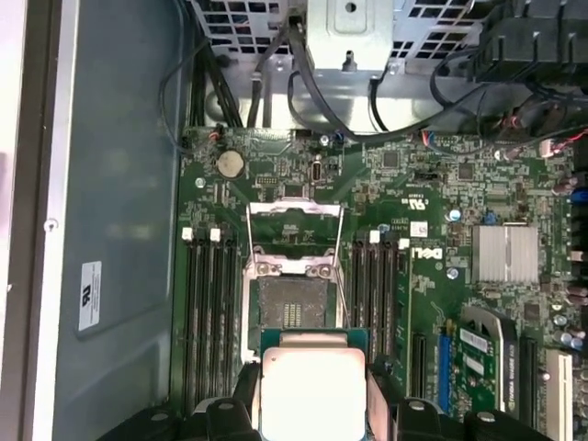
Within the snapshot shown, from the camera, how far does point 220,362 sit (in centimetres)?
27.4

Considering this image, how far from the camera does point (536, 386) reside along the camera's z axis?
0.869 ft

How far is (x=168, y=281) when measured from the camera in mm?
270

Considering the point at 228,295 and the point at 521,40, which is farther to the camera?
the point at 228,295

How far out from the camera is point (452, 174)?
28.0cm

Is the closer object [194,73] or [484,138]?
[484,138]

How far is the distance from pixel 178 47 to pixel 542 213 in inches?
12.10

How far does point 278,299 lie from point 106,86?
0.177m

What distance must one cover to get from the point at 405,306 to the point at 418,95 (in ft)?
0.562

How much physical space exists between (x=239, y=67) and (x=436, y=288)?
0.783 ft

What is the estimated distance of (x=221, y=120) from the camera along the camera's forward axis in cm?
30.0

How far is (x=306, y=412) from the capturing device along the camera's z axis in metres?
0.150

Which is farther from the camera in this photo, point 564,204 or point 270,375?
point 564,204

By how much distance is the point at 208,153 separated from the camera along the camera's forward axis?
0.927ft

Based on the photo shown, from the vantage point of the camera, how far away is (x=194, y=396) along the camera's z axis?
271 millimetres

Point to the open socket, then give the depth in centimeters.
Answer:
(289,312), 27.4 centimeters

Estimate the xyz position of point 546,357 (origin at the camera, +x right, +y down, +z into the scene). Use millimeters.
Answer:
(191, 100, 271)

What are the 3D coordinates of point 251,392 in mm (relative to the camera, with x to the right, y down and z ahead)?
(-14, 58, 125)
